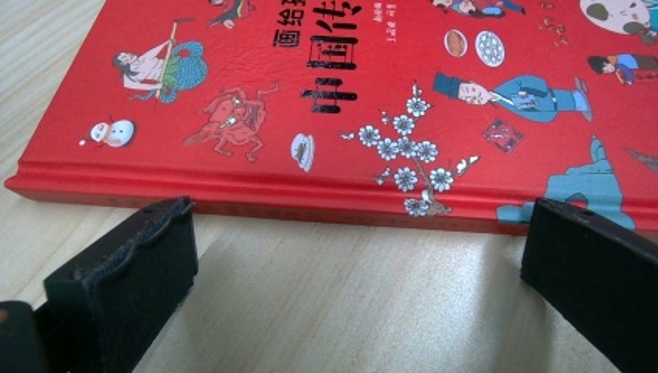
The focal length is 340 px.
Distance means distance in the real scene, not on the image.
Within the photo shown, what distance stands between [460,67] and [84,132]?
11.8 centimetres

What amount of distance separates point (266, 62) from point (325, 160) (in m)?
0.038

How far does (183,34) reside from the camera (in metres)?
0.115

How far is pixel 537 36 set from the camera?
123 millimetres

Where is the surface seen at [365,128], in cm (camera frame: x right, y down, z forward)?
(1.0, -1.7, 9.7)

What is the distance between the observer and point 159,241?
6.6 centimetres

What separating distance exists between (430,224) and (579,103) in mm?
66

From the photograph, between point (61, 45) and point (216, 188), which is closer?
point (216, 188)

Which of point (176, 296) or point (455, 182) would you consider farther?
point (455, 182)

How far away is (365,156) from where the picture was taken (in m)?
0.101

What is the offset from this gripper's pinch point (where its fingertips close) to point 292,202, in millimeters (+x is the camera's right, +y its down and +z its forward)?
(-20, -3, -17)

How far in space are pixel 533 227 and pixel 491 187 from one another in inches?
0.56

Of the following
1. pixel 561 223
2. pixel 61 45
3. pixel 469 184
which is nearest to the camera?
pixel 561 223

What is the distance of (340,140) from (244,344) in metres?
0.063

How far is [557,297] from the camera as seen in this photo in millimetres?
75

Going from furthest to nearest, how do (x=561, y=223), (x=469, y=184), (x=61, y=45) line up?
(x=61, y=45)
(x=469, y=184)
(x=561, y=223)

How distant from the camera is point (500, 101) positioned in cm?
10.1

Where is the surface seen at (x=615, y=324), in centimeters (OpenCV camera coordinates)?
(5.4, 2.6, 6.3)

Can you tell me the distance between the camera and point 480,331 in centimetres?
8.9

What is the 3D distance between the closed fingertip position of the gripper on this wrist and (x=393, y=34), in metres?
0.065

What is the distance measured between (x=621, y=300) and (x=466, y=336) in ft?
0.123

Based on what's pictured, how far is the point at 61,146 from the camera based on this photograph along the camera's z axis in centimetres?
9.3

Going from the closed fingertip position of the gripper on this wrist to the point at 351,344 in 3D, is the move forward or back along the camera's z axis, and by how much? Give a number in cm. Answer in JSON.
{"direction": "back", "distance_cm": 2.5}

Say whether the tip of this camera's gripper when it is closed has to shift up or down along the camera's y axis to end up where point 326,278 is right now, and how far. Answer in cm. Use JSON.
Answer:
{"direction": "down", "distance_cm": 1.9}

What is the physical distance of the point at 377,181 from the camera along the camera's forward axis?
0.320 ft

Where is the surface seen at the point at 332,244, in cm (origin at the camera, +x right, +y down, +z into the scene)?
(0.1, 1.7, 10.0)

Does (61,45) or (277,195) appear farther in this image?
(61,45)
